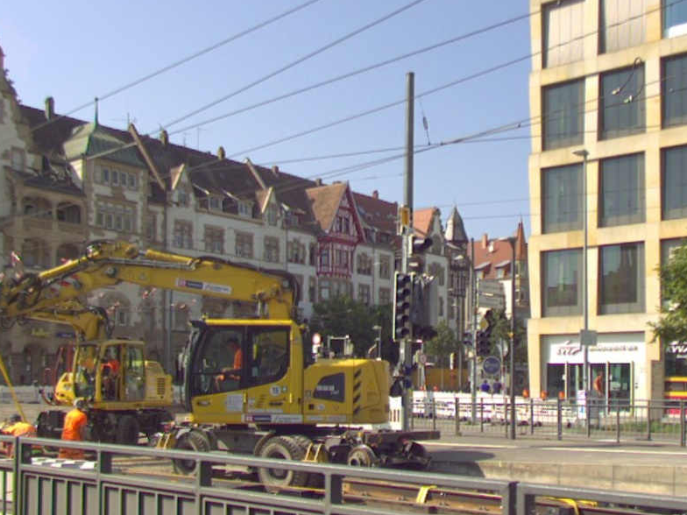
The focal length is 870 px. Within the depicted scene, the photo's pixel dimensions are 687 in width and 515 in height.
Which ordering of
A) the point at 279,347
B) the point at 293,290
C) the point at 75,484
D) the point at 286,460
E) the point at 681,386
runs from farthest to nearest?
the point at 681,386 > the point at 293,290 > the point at 279,347 > the point at 286,460 > the point at 75,484

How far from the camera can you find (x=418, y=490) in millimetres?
14296

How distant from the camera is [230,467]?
682 inches

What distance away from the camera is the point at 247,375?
51.0ft

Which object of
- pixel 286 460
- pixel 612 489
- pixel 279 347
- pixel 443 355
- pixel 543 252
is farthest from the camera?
pixel 443 355

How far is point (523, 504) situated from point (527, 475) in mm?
3116

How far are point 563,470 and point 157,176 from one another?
65.7m

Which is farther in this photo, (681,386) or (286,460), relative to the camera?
(681,386)

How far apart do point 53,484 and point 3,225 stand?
191 feet

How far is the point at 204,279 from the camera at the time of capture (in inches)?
671

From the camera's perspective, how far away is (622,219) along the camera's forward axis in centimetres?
3763

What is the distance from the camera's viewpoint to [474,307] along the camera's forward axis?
3018 cm

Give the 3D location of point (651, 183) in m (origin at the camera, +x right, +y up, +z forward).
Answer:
(12.81, 2.95, 36.58)

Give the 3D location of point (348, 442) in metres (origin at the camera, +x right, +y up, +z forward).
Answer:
(0.09, -3.08, 14.73)

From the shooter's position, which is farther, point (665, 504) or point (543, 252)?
point (543, 252)

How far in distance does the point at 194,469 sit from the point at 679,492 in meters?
8.69

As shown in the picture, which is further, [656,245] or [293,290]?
[656,245]

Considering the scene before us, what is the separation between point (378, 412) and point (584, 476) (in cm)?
395

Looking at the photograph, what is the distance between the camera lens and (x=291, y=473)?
14.6 meters

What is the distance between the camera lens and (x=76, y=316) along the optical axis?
79.9 ft

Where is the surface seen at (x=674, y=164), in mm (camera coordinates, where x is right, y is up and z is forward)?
(13621, 3657, 36285)

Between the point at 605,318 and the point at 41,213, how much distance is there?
4423 centimetres

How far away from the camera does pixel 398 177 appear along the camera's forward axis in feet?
115
